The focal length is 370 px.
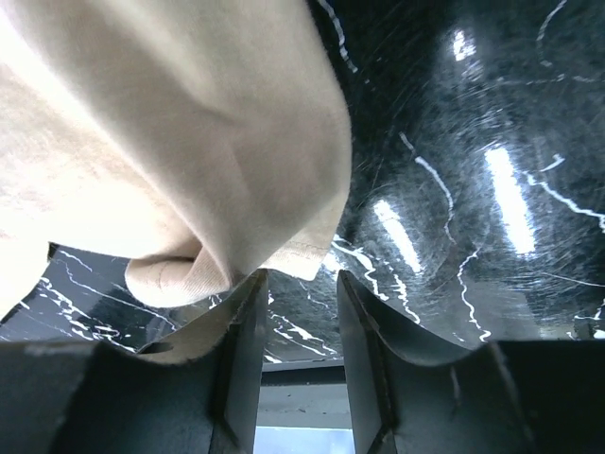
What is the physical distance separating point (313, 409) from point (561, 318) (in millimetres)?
238

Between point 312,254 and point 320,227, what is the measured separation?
1.4cm

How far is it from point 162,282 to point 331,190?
69 millimetres

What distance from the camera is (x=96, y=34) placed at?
8.7 cm

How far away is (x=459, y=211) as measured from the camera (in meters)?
0.125

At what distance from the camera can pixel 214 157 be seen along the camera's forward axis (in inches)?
3.96

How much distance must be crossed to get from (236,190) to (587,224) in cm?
11.4

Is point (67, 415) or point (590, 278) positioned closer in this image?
point (67, 415)

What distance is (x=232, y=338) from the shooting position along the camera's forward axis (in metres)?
0.083

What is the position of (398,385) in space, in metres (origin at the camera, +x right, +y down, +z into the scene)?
(0.014, 0.023, 0.056)

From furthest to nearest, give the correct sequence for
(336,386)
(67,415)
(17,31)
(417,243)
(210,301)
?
(336,386), (210,301), (417,243), (17,31), (67,415)

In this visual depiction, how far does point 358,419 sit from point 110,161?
0.331 feet

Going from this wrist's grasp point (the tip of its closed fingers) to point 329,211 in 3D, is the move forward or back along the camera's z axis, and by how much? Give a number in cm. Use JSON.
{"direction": "back", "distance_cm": 2.8}

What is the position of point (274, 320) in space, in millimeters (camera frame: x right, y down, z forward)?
(-18, 51, 211)

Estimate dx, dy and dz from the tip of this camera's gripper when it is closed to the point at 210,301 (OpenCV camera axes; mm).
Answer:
(-52, 20, 57)

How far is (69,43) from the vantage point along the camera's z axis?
86mm

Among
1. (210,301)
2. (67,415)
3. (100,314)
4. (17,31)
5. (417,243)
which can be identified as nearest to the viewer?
(67,415)

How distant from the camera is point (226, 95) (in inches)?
3.70

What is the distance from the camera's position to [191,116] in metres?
0.097

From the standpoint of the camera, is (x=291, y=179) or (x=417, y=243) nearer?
(x=291, y=179)

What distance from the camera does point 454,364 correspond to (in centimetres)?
4.1

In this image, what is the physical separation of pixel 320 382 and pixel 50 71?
25.7 cm

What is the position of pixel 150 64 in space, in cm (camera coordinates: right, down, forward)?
(-3.8, -4.1, 9.1)

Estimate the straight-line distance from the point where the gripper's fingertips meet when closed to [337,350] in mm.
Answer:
103

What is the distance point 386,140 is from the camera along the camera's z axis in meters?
0.108

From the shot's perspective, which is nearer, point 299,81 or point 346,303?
point 299,81

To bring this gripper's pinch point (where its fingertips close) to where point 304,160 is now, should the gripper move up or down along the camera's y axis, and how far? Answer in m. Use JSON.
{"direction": "up", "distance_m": 0.039}
